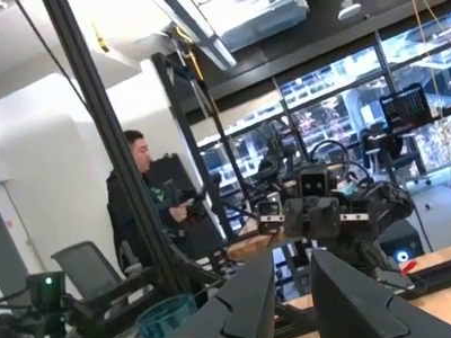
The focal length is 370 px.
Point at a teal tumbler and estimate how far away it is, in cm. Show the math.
Pixel: (160, 320)
Endpoints: (141, 334), (192, 297)
Span in pixels = sqrt((192 - 141)^2 + (334 - 297)^2) = 63 px
Physical span: about 9.2 cm
Distance = focal length * physical span / span in pixels = 370 * 9.2 / 63 = 54.0 cm
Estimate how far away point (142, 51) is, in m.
4.153
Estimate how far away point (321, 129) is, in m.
4.460
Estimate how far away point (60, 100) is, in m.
4.041
